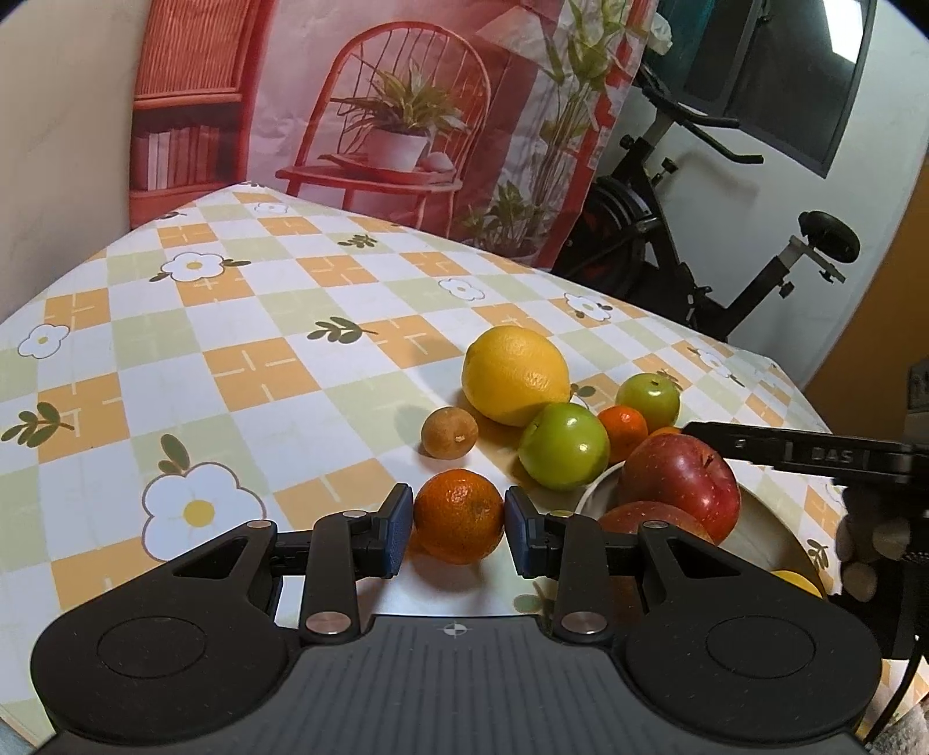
Does the right side of the frame lie nearer to the red apple at <679, 470> than the left side does?
Yes
If the red apple at <679, 470> were turned to face the small brown fruit at <450, 431>, would it be facing to the right or left in the photo?
Left
